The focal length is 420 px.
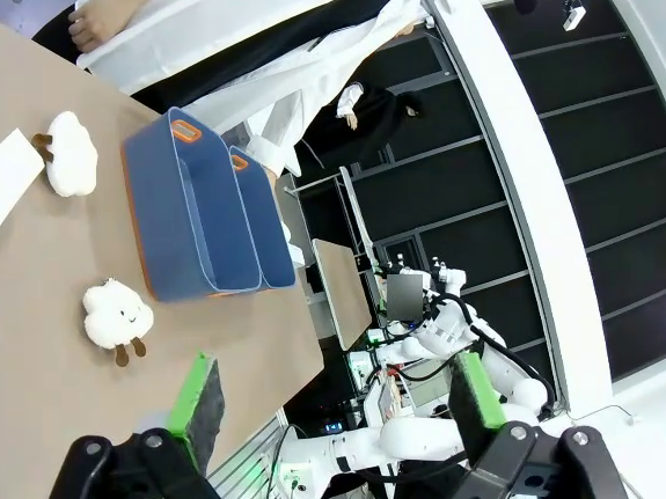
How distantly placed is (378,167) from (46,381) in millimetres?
3799

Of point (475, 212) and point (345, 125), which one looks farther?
point (475, 212)

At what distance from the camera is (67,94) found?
45.0 cm

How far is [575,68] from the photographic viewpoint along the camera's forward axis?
3309 millimetres

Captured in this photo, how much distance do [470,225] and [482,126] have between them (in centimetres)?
93.4

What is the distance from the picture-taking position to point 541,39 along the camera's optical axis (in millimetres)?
3413

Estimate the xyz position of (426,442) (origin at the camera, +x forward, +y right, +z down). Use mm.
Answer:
(902, 223, 454)

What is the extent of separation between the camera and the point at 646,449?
2005mm

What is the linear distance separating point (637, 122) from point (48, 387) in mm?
4433

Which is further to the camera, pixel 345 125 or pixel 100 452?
pixel 345 125

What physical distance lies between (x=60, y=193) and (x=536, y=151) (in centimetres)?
376.4

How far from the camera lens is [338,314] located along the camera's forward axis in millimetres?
2051

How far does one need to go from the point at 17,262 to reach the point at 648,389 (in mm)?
4058

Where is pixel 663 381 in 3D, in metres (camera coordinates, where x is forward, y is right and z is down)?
(2.694, 2.861, 1.135)

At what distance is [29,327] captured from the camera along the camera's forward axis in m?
0.316

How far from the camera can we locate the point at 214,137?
0.697 m

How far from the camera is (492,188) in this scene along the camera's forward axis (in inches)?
143.47

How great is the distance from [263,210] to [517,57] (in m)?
3.658

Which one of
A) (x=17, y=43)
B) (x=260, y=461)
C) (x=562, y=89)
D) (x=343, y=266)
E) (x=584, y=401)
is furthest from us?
(x=562, y=89)

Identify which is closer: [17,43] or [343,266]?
[17,43]

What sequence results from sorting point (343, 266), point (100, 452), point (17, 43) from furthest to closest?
1. point (343, 266)
2. point (17, 43)
3. point (100, 452)

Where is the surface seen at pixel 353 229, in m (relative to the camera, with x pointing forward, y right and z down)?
(3.949, 0.197, -0.185)

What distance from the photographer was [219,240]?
2.319 ft
